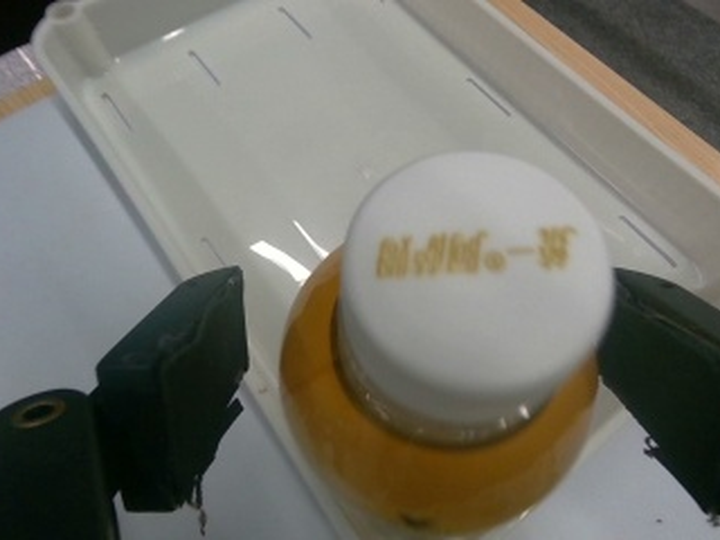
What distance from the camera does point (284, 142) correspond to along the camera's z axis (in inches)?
10.45

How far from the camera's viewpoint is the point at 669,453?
7.6cm

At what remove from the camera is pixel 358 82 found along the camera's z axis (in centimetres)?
28.2

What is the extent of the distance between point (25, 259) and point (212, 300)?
0.211 m

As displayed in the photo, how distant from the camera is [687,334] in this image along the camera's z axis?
7.2 centimetres

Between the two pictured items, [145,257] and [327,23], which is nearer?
[145,257]

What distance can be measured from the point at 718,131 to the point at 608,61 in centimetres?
29.0

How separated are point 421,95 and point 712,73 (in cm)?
120.1

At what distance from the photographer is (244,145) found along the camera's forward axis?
0.265 m

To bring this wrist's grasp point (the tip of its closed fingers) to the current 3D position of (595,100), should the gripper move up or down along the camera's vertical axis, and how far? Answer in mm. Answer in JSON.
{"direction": "up", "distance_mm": 88}

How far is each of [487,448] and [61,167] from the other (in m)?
0.268

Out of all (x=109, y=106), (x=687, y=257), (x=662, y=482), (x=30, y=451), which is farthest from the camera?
(x=109, y=106)

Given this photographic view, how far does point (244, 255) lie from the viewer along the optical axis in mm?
240

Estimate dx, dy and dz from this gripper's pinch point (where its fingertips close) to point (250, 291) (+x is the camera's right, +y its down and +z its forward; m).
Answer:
(-0.065, 0.004, 0.121)

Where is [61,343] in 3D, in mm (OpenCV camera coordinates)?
(-135, 33, 226)

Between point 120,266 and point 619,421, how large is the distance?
227mm

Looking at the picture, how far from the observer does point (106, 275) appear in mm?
239

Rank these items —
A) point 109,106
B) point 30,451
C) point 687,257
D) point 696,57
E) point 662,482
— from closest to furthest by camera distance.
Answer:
1. point 30,451
2. point 662,482
3. point 687,257
4. point 109,106
5. point 696,57

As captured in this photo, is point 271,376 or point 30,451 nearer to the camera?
point 30,451

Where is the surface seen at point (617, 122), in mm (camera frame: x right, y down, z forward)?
(122, -70, 226)

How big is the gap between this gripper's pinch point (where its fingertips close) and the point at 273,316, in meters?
0.128

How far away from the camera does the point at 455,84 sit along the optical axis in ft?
0.916

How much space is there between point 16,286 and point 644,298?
263 millimetres

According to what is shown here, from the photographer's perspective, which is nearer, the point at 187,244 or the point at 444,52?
the point at 187,244

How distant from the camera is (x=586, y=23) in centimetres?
117.7

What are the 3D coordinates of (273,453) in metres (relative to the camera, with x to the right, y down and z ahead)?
(-0.036, 0.076, 0.204)

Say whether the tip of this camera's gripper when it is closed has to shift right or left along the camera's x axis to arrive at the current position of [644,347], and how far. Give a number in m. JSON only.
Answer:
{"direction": "right", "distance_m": 0.034}
